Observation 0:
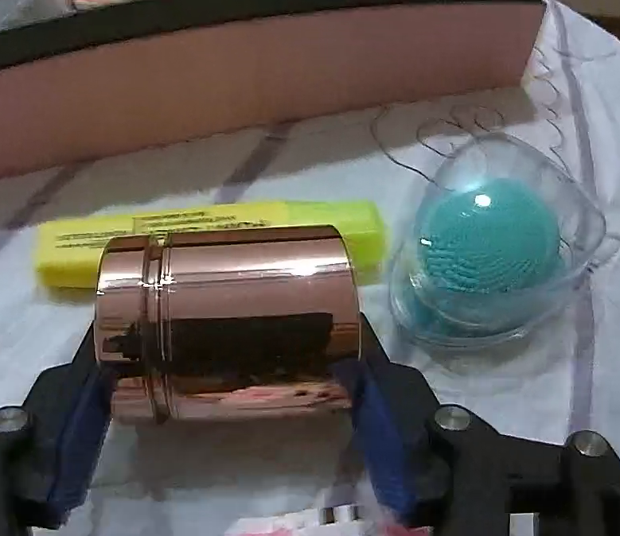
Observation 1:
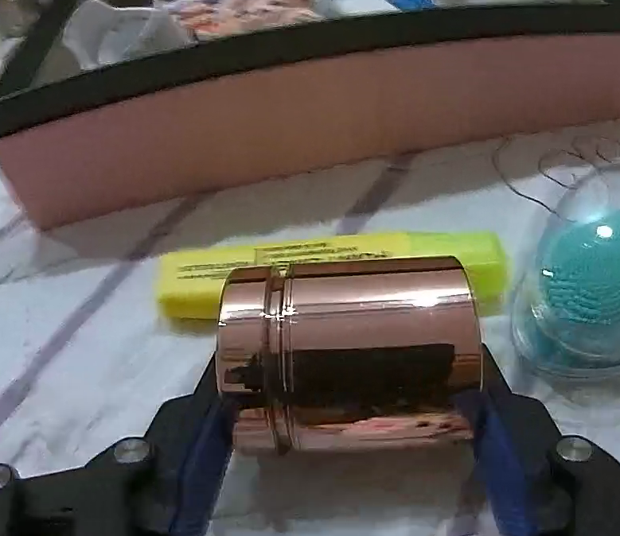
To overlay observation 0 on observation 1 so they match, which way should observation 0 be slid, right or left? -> right
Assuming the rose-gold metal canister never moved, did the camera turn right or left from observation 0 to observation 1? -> left
